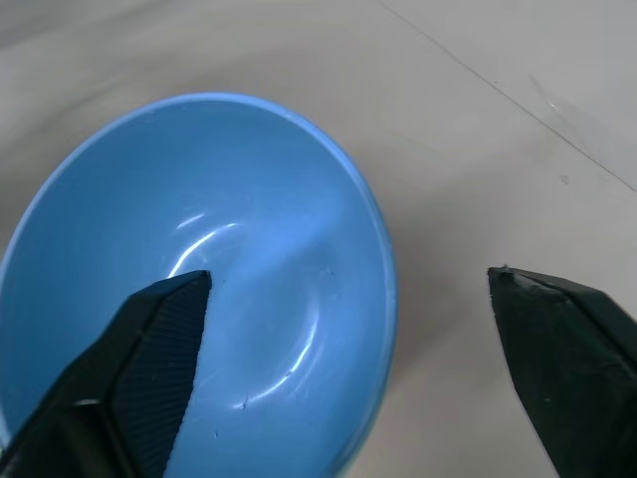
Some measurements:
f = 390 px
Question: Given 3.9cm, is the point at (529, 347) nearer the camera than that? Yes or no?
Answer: no

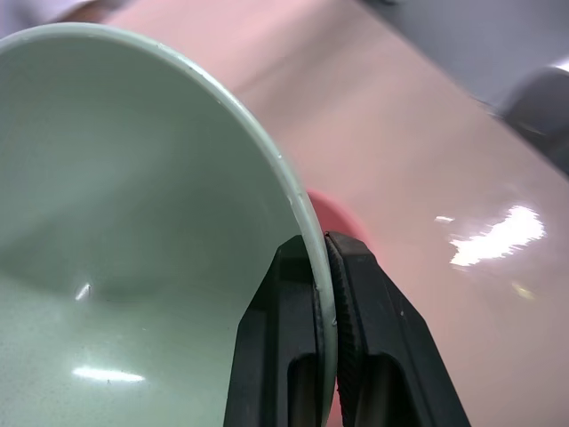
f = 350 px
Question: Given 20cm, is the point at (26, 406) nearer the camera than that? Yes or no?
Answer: yes

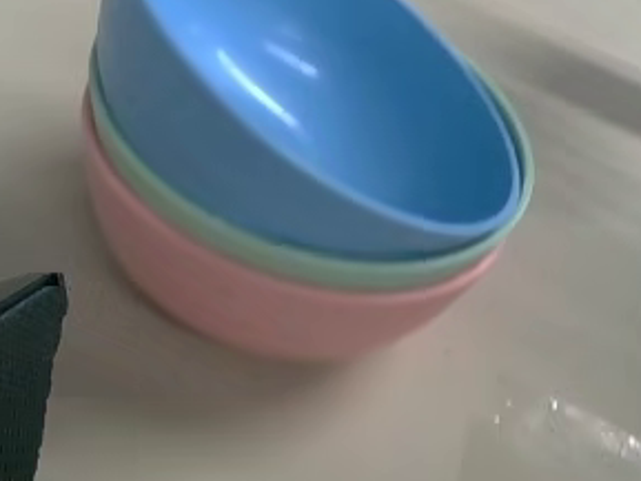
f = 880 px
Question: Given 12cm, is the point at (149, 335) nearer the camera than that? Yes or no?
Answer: no

